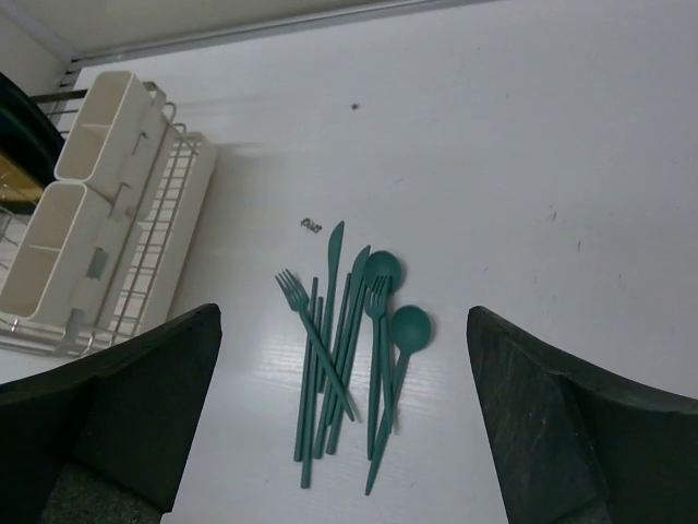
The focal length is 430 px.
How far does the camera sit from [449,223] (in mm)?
451

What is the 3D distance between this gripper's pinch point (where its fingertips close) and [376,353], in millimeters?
285

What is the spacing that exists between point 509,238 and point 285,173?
0.287 m

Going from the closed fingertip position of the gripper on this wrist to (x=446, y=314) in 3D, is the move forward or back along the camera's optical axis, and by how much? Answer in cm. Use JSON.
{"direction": "forward", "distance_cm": 27.0}

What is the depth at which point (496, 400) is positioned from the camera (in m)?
0.115

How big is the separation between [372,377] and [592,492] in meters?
0.357

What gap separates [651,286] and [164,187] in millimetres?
532

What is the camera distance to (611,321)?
1.216 feet

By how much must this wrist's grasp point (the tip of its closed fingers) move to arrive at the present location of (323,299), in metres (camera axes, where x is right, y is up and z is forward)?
(-0.033, -0.025, 0.318)

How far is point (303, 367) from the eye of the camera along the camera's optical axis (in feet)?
1.459

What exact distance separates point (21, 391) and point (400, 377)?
0.362m

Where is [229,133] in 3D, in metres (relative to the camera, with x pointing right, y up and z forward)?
(-0.183, 0.177, 0.604)

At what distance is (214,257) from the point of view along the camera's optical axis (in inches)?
21.14

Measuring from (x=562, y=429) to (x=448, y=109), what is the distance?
0.473m

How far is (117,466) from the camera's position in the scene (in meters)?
0.086

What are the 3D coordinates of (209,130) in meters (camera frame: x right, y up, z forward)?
(-0.216, 0.187, 0.620)

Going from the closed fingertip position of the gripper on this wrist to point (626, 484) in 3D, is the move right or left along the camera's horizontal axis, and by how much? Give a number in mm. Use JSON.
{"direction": "right", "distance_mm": 45}

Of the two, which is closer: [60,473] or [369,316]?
[60,473]

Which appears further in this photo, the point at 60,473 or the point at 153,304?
the point at 153,304

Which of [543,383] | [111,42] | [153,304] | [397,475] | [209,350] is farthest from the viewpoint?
[111,42]

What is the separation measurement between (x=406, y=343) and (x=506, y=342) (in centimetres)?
31.5

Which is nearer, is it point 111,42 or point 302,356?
point 302,356

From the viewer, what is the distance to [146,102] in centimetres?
44.0

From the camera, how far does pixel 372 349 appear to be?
1.413ft

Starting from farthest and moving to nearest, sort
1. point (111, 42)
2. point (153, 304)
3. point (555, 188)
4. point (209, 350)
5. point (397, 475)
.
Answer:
point (111, 42) > point (153, 304) > point (555, 188) > point (397, 475) > point (209, 350)

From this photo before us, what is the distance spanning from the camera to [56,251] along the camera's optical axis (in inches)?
15.16

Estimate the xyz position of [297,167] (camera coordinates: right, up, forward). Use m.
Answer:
(-0.078, 0.116, 0.543)
